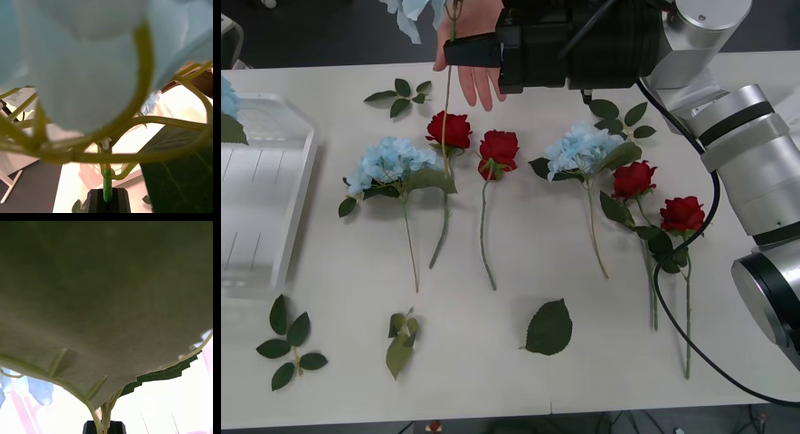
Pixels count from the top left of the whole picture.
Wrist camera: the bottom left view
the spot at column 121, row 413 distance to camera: 30 cm
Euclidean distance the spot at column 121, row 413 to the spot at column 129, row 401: 3 cm
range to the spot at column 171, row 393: 30 cm
